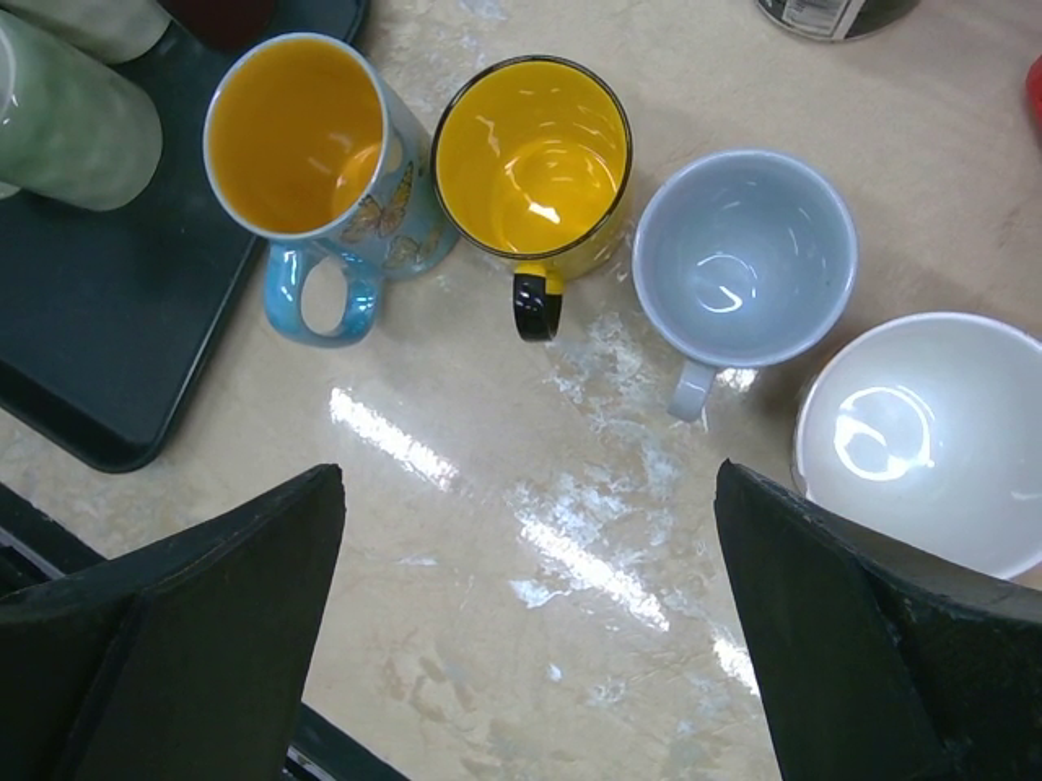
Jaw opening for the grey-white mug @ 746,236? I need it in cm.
About 8.3 cm.

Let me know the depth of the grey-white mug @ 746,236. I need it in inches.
About 11.8 in.

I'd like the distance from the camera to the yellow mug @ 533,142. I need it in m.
About 0.342 m.

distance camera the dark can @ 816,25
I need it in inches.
About 12.5 in.

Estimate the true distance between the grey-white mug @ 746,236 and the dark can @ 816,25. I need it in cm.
About 12.1 cm.

